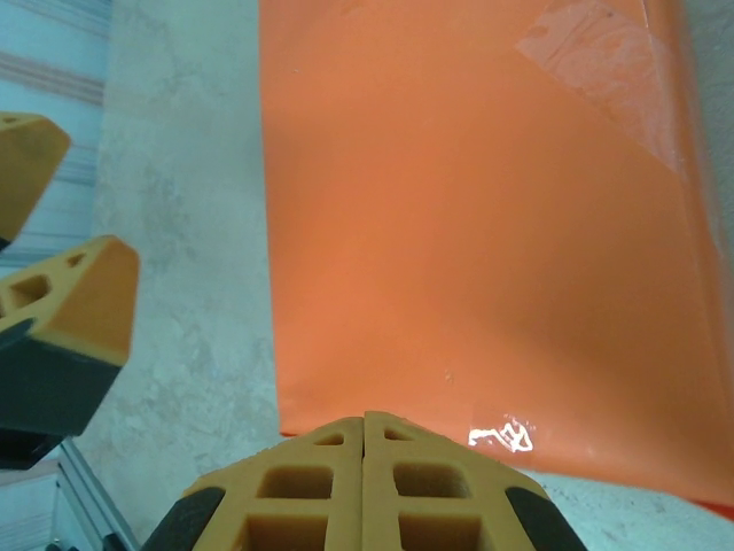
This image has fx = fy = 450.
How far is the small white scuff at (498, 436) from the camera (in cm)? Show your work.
Physical size ~ 1.7 cm
Opposite edges: (469, 436), (530, 436)
Size in pixels = 530 - 469 = 61 px
Distance from the camera = focal length * physical size / size in pixels = 450 * 1.7 / 61 = 12.5 cm
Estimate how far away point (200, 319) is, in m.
0.375
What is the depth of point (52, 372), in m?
0.133
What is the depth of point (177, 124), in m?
0.414
